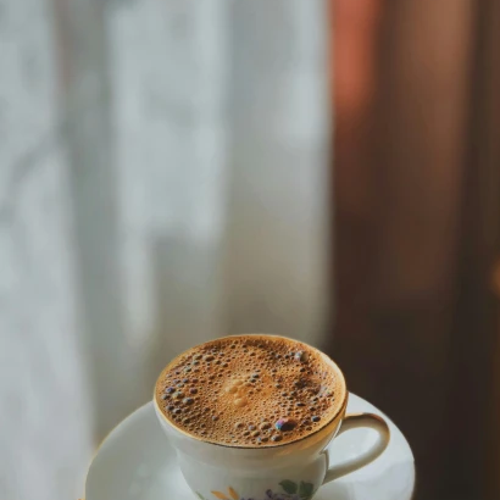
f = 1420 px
Checking: how far is the white coffee cup near (268, 467) from my camera right now? I need it in cm. Digits only. Answer: 46.3
pixel (253, 399) or pixel (234, 73) nearer to camera Answer: pixel (253, 399)
Is the gap between the camera and pixel (277, 381) smaller than 100 centimetres? Return a boolean. Answer: true
Tell me the distance from the viewpoint to pixel (0, 438). I need it in cm. Digits only. Answer: 56.4
